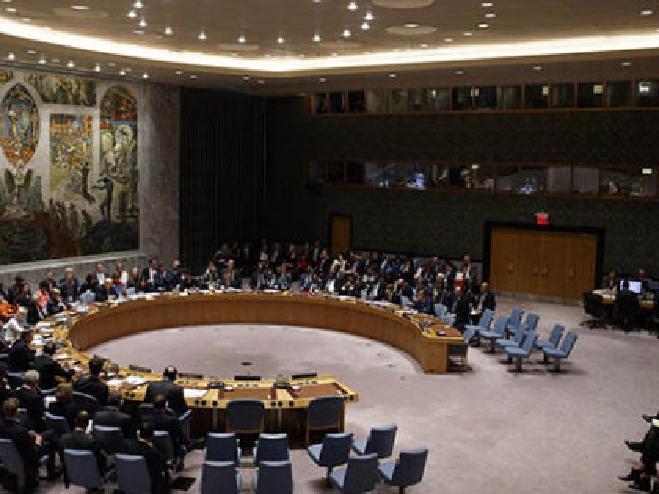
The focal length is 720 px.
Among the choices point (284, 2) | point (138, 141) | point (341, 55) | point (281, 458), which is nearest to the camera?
point (281, 458)

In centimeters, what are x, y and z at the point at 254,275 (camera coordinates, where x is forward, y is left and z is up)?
(1870, 194, -73)

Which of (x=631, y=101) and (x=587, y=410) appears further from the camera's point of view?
(x=631, y=101)

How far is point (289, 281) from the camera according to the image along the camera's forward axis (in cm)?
1887

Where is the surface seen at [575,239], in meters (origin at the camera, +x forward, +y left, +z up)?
(19.31, -6.58, 0.21)

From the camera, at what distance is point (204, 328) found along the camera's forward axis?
52.5 feet

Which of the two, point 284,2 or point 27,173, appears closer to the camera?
point 284,2

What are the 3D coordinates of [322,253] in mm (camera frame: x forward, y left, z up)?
(21125, 207, -184)

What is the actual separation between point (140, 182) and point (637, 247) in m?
13.5

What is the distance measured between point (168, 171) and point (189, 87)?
2.54 m

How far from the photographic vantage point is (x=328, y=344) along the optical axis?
48.5ft

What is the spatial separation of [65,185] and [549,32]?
40.1ft

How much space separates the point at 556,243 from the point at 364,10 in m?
10.8

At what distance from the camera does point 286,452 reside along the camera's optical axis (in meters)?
7.83

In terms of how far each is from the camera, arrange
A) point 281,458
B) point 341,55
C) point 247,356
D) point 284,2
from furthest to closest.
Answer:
point 341,55, point 247,356, point 284,2, point 281,458

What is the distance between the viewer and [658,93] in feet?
58.1

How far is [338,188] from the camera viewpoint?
23.1m

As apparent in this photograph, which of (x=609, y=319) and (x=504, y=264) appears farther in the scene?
(x=504, y=264)

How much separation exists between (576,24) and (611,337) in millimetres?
7222

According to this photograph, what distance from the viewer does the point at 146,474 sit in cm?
717

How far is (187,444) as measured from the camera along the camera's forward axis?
28.1 feet

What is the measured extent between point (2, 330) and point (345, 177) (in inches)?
515

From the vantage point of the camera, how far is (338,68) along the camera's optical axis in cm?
1706
